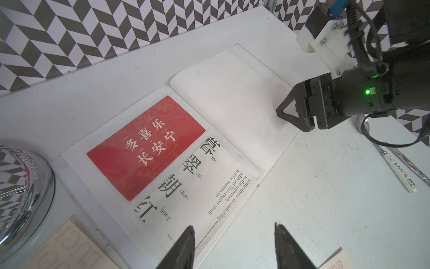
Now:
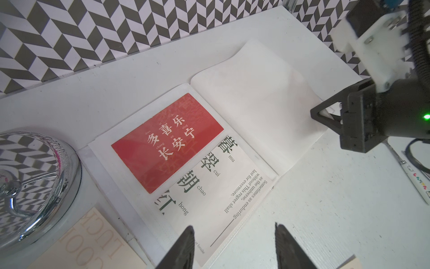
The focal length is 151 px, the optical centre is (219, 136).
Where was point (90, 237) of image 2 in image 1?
[64, 252]
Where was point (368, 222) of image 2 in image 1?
[353, 213]
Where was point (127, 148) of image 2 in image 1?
[103, 156]
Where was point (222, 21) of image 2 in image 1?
[203, 23]
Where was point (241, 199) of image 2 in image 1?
[225, 200]
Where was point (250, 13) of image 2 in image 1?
[231, 13]
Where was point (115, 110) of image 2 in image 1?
[92, 117]
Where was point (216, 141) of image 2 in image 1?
[198, 143]
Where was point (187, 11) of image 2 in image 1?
[164, 13]
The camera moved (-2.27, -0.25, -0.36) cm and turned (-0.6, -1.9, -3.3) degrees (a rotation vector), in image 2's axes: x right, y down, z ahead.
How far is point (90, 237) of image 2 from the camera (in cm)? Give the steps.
Match in image 1: (64, 252)
Lens distortion: small, but non-square pixels can throw off triangulation
Depth by eye ≈ 19.5 cm
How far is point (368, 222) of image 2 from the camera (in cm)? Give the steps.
Match in image 1: (353, 213)
Lens distortion: small, but non-square pixels can throw off triangulation
Depth by eye ≈ 25.3 cm
